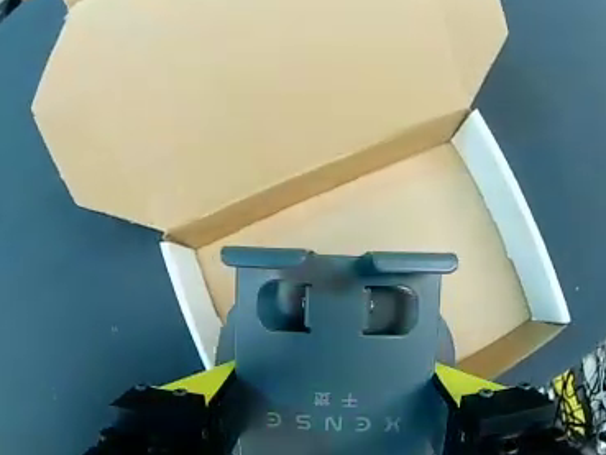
Question: Which of these two is further from the camera: the tray at pixel (514, 245), the stand at pixel (332, 365)?
Answer: tray

Question: Q: distance between the stand at pixel (332, 365) and the tray at pixel (514, 245) (inches)?
Answer: 6.2

Question: Distance of the surface at (299, 303) from the lens (inches)?
Answer: 3.6

Question: Which has the larger distance to the camera, the surface at (220, 447) or the surface at (56, 326)?
Answer: surface at (56, 326)

Question: How much larger is the depth of the surface at (156, 381) than that of the surface at (120, 191) (inches)?
Answer: 1.8

Question: Pick the nearer of the surface at (179, 153) and the surface at (564, 45).
Answer: surface at (179, 153)

